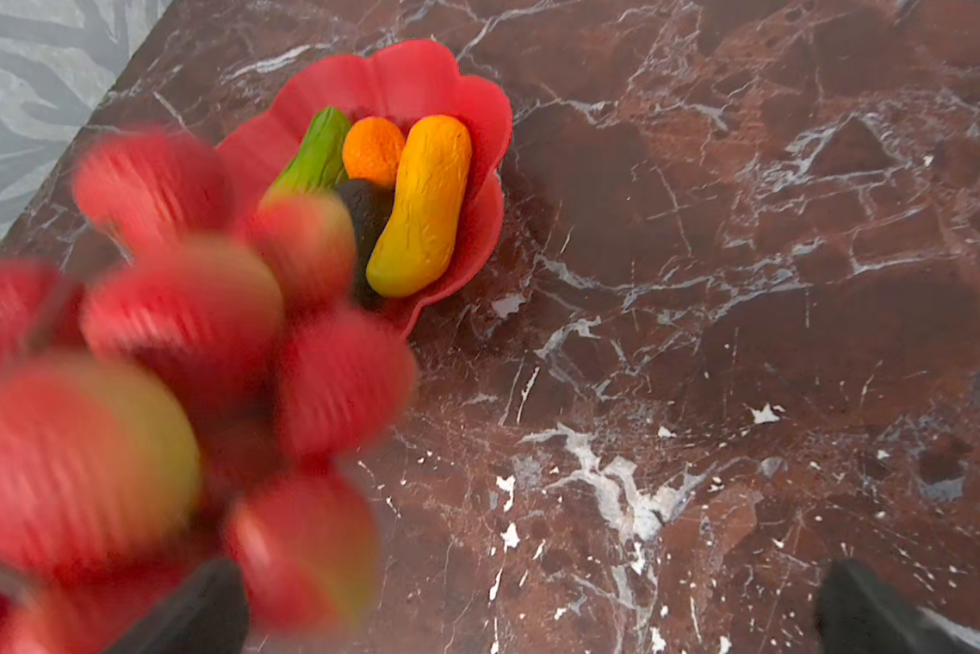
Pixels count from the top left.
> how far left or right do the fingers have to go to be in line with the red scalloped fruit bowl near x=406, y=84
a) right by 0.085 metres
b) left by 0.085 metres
b
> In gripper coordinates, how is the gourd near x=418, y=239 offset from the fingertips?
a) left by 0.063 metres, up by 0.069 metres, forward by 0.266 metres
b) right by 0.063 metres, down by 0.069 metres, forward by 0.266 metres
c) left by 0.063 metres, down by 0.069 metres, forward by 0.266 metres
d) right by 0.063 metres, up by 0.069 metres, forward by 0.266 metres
c
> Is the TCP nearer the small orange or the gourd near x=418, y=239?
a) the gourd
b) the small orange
a
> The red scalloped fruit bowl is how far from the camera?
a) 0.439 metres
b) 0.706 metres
a
